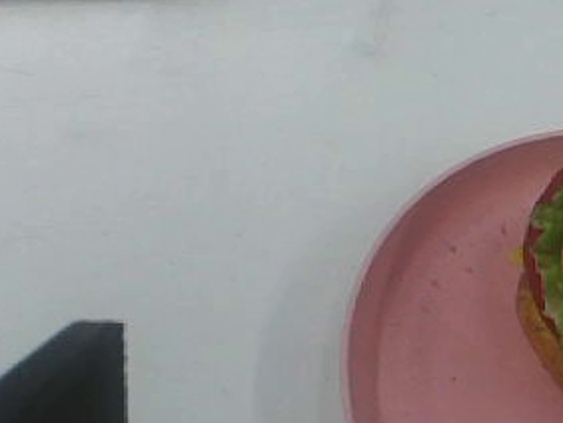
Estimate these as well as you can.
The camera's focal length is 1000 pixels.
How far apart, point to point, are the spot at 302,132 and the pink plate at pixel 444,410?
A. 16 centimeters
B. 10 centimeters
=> A
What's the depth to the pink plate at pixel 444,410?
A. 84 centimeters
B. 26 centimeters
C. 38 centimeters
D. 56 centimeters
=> C
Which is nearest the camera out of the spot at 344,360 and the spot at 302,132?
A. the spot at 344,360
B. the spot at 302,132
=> A
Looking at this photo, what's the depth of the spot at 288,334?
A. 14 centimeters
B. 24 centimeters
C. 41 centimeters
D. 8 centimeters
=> C
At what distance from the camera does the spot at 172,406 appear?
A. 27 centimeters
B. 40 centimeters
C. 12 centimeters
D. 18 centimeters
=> B
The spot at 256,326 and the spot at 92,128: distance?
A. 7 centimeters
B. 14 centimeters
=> B
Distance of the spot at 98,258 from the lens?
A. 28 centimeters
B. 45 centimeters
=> B
